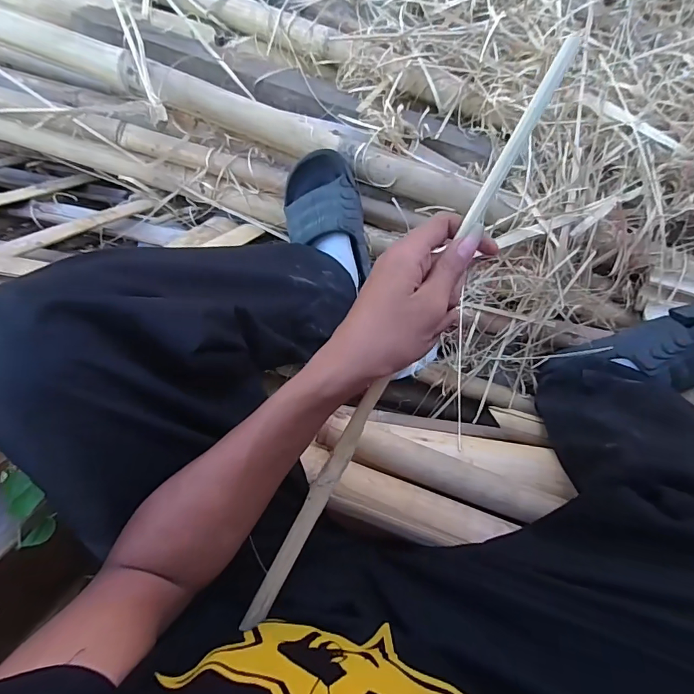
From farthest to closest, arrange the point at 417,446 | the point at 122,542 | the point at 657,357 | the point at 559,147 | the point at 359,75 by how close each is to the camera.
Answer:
1. the point at 359,75
2. the point at 559,147
3. the point at 657,357
4. the point at 417,446
5. the point at 122,542

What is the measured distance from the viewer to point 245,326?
1.251ft

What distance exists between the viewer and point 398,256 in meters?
0.273

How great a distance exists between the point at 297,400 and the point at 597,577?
28.7cm

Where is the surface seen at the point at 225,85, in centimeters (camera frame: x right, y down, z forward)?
(-20.2, -43.6, 71.3)

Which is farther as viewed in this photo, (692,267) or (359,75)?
(359,75)

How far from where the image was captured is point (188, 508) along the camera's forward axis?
29.3 cm

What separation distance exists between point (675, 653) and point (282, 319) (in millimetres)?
411

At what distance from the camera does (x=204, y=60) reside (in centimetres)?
68.3

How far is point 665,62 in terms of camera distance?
0.636 m

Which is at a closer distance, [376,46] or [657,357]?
[657,357]

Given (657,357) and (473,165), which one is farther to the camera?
(473,165)

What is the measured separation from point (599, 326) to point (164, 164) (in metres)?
0.707

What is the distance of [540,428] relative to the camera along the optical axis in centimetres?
56.5

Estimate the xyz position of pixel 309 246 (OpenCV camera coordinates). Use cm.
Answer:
(-5.3, -14.1, 60.3)

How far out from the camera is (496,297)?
2.132 ft

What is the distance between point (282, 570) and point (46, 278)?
0.924 feet

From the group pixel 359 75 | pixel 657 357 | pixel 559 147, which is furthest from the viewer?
pixel 359 75

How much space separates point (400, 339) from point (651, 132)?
0.550 m

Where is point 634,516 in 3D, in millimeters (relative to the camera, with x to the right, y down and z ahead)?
(224, 132, 334)

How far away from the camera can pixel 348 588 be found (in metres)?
0.403

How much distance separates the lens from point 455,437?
54.3cm

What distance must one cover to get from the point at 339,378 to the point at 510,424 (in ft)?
1.247
